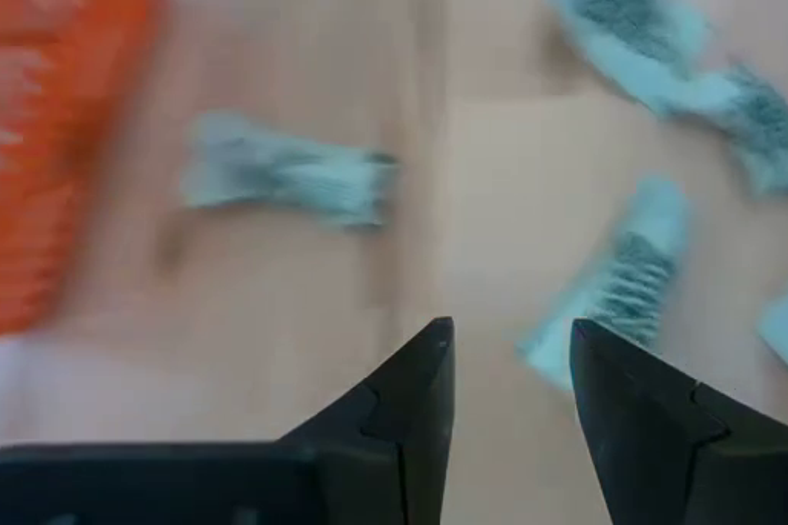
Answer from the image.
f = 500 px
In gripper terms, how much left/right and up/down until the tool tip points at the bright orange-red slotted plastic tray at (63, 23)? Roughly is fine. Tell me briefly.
Shift 12 centimetres left and 7 centimetres up.
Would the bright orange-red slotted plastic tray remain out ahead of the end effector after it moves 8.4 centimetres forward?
No.
